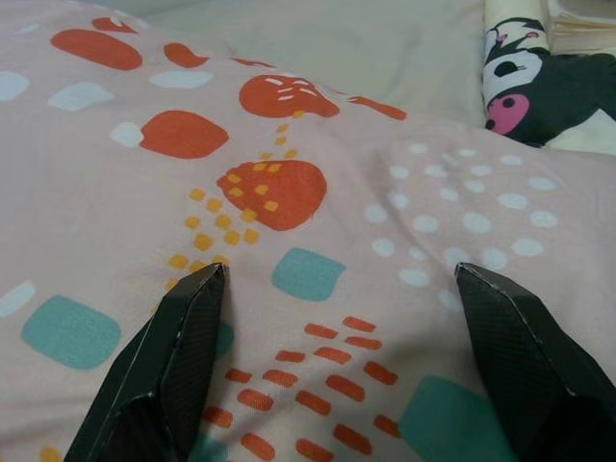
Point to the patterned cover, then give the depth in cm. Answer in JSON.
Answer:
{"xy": [318, 193], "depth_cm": 12.7}

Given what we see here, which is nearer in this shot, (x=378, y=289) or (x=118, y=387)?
(x=118, y=387)

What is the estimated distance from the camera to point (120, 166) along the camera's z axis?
126 millimetres

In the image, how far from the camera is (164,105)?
147 millimetres

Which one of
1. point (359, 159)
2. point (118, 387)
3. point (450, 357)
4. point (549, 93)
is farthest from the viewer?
point (549, 93)

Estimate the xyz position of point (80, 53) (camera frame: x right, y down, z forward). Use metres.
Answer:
(-0.098, -0.074, 0.167)

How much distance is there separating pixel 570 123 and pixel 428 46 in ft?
0.882

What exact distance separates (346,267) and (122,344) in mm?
61

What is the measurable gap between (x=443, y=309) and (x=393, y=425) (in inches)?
1.29

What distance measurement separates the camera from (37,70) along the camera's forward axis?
0.151 metres

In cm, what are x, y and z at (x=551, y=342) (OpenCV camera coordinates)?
(4.5, 2.2, 7.2)

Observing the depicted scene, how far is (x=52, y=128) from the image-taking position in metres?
0.130

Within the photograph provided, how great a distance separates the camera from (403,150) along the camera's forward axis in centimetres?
14.5

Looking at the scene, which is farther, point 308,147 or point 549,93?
point 549,93

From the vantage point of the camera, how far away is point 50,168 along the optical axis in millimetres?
123

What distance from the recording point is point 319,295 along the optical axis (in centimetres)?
10.7

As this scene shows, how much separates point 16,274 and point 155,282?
0.036 m

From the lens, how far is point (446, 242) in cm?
12.0
